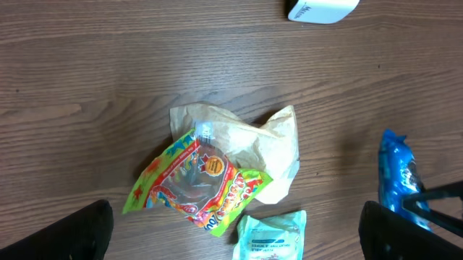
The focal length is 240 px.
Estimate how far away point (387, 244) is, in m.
0.072
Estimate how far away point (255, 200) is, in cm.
38.4
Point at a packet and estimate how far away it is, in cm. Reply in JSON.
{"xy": [192, 180], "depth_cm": 29.0}
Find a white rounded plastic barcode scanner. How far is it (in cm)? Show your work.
Position in the image: (311, 11)
Edges: (289, 11), (350, 11)
Span in the image = 350 - 289 = 61 px
Real span ~ 8.7 cm
Depth = focal length * real span / span in the image = 240 * 8.7 / 61 = 34.2 cm
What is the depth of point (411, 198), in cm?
29.9
